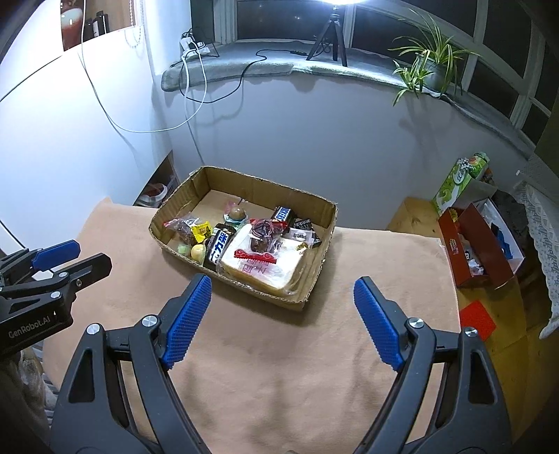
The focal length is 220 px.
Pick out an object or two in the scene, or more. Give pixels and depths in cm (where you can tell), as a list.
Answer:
- red open box (479,251)
- tan cloth (367,258): 33.8 cm
- yellow ball-shaped sweet (197,250): 29.1 cm
- dark chocolate bar (219,249): 31.3 cm
- green carton (458,182): 59.8 cm
- bagged bread slice (266,267): 28.0 cm

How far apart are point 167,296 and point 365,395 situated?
12.77 inches

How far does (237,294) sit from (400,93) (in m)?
0.578

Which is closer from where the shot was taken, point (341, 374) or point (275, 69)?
point (341, 374)

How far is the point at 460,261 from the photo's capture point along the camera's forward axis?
21.14 inches

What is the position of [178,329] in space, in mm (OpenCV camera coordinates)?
(-41, 44, 71)

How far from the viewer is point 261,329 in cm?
26.8

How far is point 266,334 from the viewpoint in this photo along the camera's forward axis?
0.263 metres

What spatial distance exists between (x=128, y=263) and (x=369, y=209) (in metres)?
0.879

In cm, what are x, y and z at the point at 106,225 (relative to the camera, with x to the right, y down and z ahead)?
(-38.6, 1.1, 35.9)

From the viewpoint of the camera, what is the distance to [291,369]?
23.3cm

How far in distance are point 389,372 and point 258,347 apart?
0.631 ft

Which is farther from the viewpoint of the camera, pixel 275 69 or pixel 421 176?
pixel 421 176

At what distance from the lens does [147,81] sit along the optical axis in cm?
48.4

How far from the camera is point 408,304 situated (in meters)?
0.285

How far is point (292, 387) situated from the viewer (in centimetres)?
21.6

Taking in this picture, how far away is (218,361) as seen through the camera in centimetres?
23.4

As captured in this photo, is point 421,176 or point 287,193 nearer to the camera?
point 287,193
